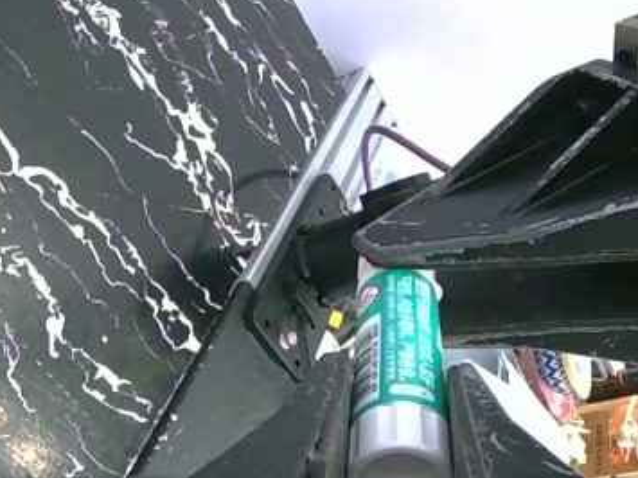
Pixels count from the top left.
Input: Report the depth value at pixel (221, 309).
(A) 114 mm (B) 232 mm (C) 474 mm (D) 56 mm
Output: (C)
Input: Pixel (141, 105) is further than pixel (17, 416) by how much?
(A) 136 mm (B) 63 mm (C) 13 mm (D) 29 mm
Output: (A)
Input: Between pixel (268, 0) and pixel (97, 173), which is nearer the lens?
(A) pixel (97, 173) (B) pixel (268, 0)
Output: (A)
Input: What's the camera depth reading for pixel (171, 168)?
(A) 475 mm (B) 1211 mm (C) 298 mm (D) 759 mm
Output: (A)
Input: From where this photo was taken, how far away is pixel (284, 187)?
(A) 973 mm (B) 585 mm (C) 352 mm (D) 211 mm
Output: (B)
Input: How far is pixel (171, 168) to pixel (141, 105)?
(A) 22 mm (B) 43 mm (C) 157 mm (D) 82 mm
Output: (B)
